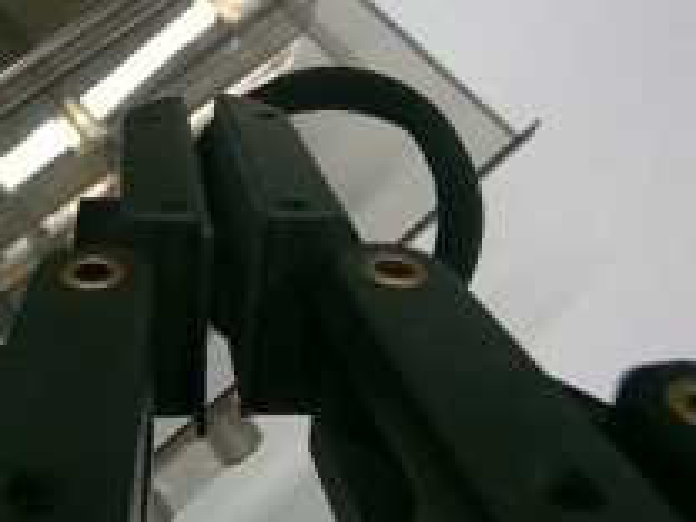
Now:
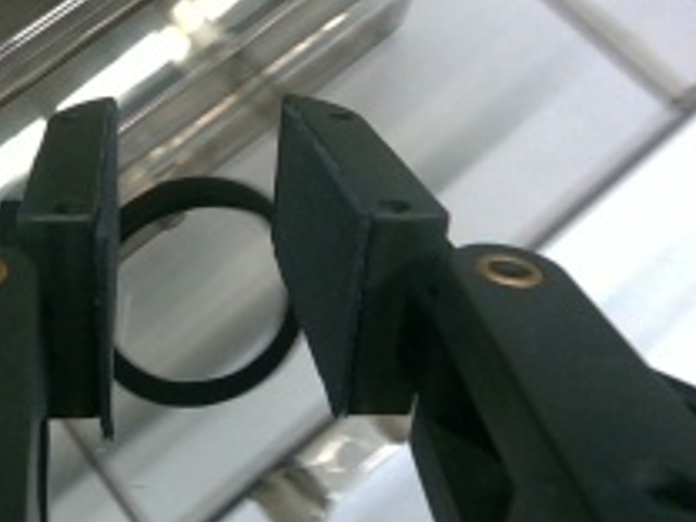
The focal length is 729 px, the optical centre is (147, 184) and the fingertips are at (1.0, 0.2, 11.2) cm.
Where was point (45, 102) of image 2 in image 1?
out of view
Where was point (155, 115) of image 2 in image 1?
[47, 189]
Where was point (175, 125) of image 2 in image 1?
[64, 197]
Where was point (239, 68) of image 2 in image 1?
[113, 152]
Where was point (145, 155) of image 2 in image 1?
[38, 223]
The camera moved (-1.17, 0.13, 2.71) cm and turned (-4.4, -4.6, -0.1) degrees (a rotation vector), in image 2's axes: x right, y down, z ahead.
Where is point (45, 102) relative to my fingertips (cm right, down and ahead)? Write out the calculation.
In image 1: out of view, so can't triangulate
Depth ≈ 14.8 cm
Right of the camera = (x − centre x) × depth / focal length = (45 − 147) × 14.8 / 729 = -2.1 cm
Down from the camera = (y − centre y) × depth / focal length = (102 − 184) × 14.8 / 729 = -1.7 cm
From the fingertips = (right, down, depth) − fingertips = (-2.1, -1.7, 14.8) − (1.0, 0.2, 11.2) = (-3.1, -1.9, 3.6) cm
Between the fingers? no
